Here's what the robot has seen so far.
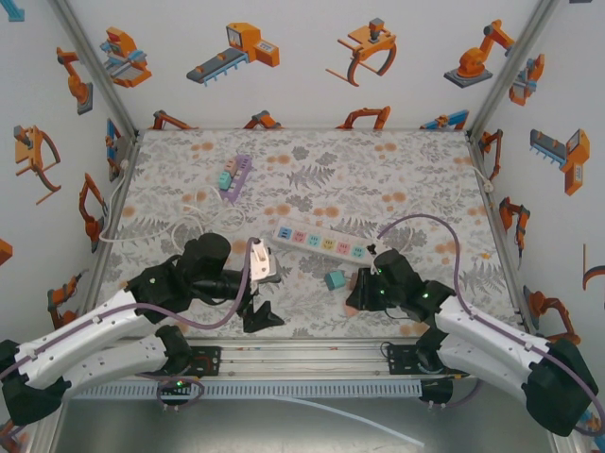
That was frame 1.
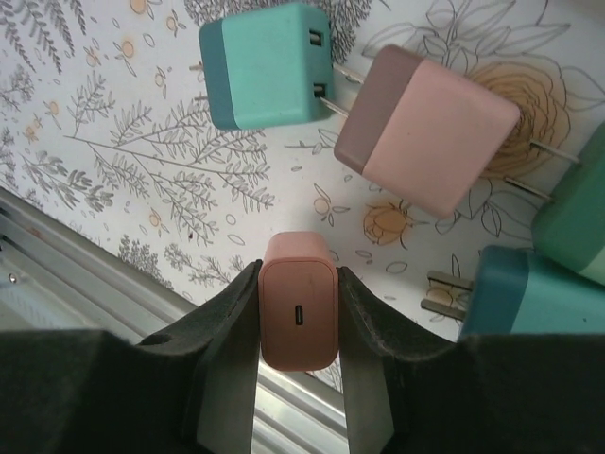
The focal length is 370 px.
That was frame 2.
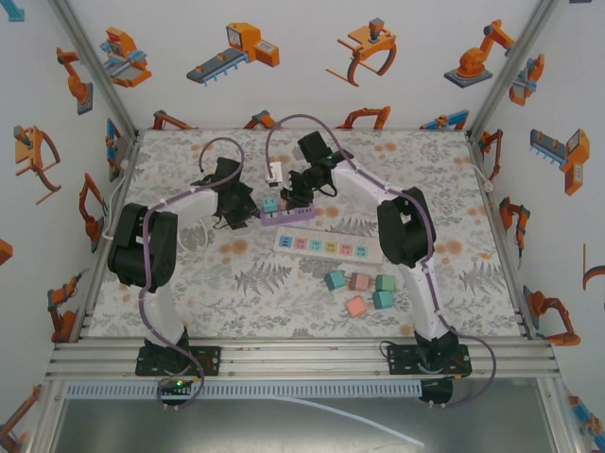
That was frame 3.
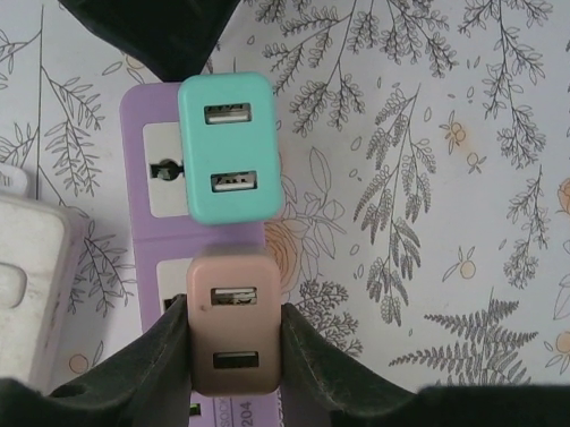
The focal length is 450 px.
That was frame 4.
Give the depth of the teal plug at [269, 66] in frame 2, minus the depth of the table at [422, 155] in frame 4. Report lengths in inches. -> -2.9 inches
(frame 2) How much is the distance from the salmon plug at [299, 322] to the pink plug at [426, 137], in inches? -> ~2.9 inches
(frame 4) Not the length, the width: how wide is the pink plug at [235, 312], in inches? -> ~1.0 inches
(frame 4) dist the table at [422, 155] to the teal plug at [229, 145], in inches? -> ~4.9 inches
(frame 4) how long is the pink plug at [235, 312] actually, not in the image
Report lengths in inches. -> ~1.6 inches
